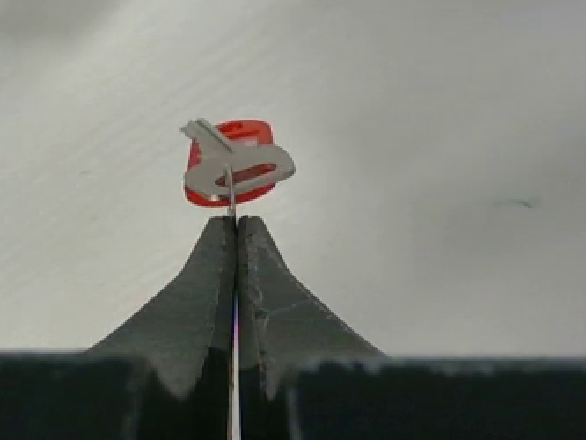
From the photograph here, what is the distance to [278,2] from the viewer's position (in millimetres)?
250

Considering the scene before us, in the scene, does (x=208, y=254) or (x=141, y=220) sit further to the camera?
(x=141, y=220)

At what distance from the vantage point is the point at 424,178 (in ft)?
0.871

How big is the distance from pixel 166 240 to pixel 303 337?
8.30 inches

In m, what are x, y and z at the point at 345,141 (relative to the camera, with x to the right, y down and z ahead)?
(0.020, -0.030, 0.264)

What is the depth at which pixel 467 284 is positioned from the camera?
0.277m

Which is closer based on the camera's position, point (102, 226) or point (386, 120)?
point (386, 120)

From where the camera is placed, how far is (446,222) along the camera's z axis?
0.270m

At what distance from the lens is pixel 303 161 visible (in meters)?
0.269

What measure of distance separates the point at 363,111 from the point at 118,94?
98 millimetres

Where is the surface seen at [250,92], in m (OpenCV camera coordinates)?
(-0.016, -0.049, 0.263)

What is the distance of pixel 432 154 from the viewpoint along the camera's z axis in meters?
0.262

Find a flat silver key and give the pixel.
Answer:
(233,166)

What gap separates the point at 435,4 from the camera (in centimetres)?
24.4

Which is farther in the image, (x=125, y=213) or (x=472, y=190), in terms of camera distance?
(x=125, y=213)

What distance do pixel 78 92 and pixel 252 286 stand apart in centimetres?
19.7

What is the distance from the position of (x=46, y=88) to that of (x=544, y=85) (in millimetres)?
193

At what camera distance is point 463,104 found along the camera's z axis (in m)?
0.254
